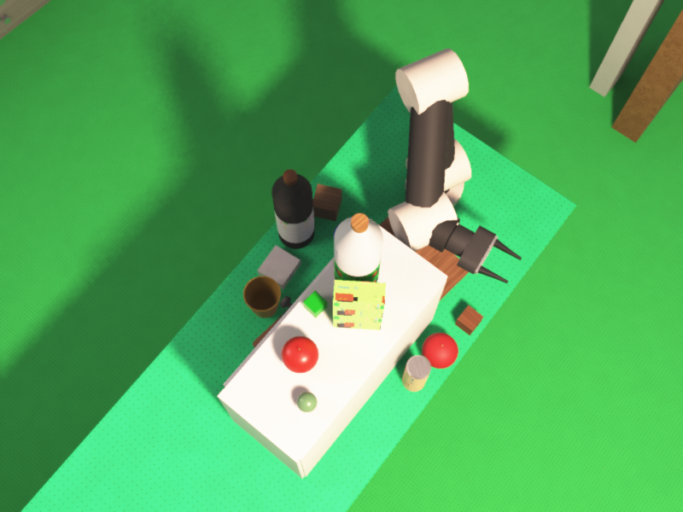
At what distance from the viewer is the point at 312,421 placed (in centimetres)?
166.0

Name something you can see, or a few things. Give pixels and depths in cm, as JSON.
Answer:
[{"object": "cup", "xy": [262, 296], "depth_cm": 203.5}, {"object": "bottle", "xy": [294, 210], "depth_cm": 186.6}]

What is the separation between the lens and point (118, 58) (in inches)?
117.35

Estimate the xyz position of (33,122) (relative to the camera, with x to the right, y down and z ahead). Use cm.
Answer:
(-102.7, -44.6, 289.1)

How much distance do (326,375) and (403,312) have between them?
7.88 inches

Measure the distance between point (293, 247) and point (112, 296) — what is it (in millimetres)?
861

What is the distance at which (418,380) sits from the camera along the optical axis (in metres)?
1.845

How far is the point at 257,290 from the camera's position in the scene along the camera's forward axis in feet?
6.588

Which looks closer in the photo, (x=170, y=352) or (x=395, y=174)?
(x=170, y=352)

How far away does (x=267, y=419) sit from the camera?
166.0 cm

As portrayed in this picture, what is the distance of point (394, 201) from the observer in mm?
2127

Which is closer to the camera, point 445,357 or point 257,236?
point 445,357

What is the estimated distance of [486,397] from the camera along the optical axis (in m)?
2.573

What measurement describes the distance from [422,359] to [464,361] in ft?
2.599

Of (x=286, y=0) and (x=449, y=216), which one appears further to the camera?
(x=286, y=0)

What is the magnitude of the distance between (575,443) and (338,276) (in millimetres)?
1222

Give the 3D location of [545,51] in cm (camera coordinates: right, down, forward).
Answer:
(70.5, -70.8, 300.0)

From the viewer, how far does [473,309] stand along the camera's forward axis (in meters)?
1.986
